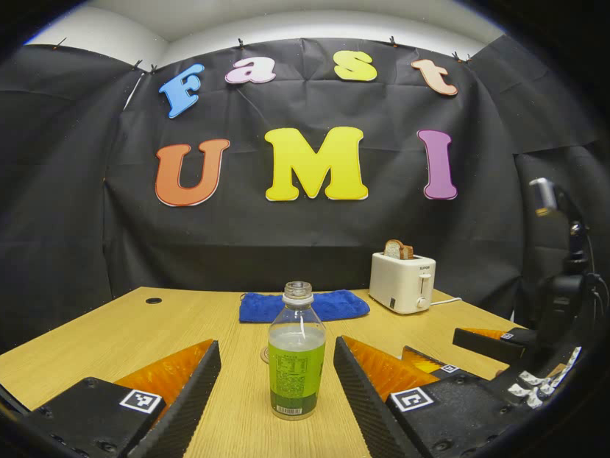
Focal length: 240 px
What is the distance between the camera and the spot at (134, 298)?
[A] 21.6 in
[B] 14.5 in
[A]

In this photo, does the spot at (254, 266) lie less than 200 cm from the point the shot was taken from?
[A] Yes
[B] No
[A]

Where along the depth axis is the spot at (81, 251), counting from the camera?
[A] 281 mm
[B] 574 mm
[B]

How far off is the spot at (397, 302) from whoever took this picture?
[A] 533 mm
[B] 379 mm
[A]

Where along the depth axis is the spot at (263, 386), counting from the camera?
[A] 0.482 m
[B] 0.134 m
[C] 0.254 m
[C]

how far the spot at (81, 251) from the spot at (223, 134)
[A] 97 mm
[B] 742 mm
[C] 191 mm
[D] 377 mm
[B]

